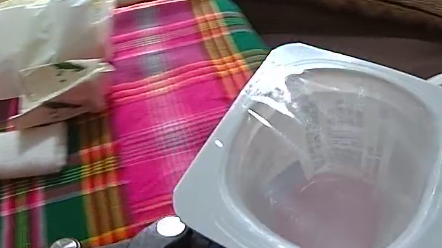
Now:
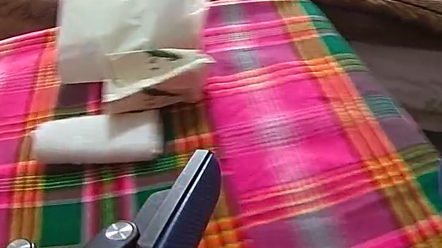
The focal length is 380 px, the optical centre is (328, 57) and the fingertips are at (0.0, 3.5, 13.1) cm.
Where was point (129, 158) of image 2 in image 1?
[38, 171]
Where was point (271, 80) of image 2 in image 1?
[175, 83]
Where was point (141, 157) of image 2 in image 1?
[48, 170]
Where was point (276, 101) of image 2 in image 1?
[177, 105]
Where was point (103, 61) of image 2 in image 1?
[17, 78]
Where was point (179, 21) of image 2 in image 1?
[84, 31]
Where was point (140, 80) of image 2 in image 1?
[49, 94]
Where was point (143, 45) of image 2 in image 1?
[51, 58]
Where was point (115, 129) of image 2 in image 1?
[24, 144]
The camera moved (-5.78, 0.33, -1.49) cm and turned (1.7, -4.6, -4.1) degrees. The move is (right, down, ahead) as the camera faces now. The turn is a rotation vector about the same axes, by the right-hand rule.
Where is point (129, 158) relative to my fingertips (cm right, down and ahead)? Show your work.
Match in image 1: (38, 171)
Lens distortion: too large to triangulate
Depth ≈ 23.4 cm
Right of the camera ≈ -14.0 cm
Down from the camera ≈ 7.1 cm
Offset = (right, down, depth) − fingertips = (-14.0, 7.1, 23.4) − (0.0, 3.5, 13.1) = (-14.0, 3.6, 10.3) cm
Between the fingers? no
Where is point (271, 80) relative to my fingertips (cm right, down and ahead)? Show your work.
Match in image 1: (175, 83)
Lens distortion: too large to triangulate
Depth ≈ 33.1 cm
Right of the camera = (x − centre x) × depth ÷ focal length = (271 − 328) × 33.1 ÷ 380 = -5.0 cm
Down from the camera = (y − centre y) × depth ÷ focal length = (80 − 57) × 33.1 ÷ 380 = 2.0 cm
Offset = (right, down, depth) − fingertips = (-5.0, 2.0, 33.1) − (0.0, 3.5, 13.1) = (-5.0, -1.5, 20.0) cm
Between the fingers? no
